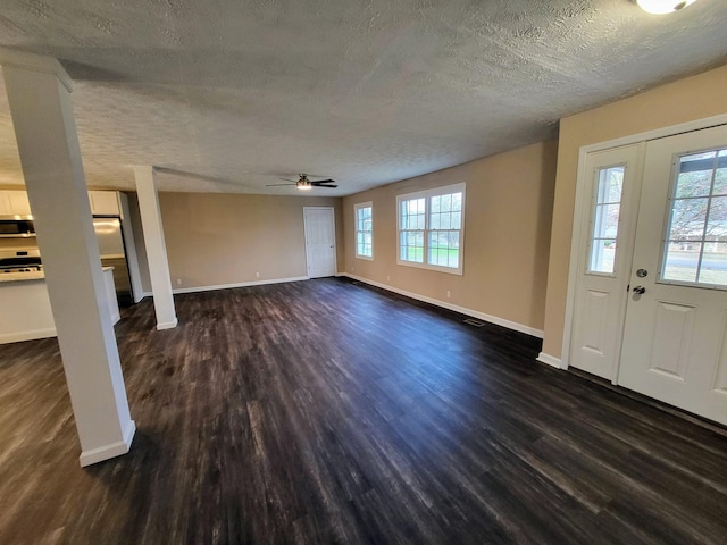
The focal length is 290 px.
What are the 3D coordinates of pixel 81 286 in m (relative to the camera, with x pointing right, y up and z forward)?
(-1.67, -0.08, 1.69)

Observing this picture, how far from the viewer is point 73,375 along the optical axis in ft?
5.75

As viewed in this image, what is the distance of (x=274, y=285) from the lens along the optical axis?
7.42 meters

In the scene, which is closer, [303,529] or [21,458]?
[303,529]

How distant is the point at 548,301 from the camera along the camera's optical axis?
117 inches

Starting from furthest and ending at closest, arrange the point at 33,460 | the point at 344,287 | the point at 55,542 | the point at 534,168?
the point at 344,287
the point at 534,168
the point at 33,460
the point at 55,542

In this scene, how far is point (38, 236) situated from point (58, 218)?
134 mm

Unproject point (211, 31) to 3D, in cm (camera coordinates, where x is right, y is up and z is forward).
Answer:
(-74, 118, 139)

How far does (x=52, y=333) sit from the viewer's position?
402cm

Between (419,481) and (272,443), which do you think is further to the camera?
(272,443)

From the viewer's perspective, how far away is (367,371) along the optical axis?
9.55 feet

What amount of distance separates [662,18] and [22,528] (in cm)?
405

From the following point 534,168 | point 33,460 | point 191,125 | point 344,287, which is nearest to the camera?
point 33,460

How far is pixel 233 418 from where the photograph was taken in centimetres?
226

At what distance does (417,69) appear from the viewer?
1785 millimetres

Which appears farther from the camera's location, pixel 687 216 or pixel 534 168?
pixel 534 168

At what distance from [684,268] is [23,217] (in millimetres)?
8937

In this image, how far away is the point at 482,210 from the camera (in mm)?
4238

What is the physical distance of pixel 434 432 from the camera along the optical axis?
205cm

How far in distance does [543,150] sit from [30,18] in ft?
13.7

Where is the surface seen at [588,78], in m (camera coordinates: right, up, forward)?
(1.54, 1.33, 1.96)

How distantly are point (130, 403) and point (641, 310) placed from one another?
14.4 ft

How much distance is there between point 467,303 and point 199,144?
4240 mm
